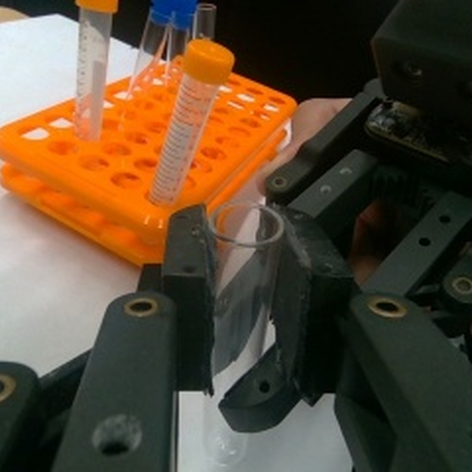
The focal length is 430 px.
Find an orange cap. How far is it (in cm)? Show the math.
Position in the image: (207, 58)
Endpoints: (185, 50), (229, 72)
Apparent size = √((229 − 185)² + (72 − 50)²) = 49 px
Physical size ≈ 2.0 cm
Distance = focal length × physical size ÷ apparent size = 430 × 2.0 ÷ 49 = 17.6 cm
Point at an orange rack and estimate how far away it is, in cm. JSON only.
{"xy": [83, 179], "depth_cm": 22.7}
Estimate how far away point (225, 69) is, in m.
0.177
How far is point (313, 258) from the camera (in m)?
0.083
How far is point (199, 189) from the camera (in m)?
0.243
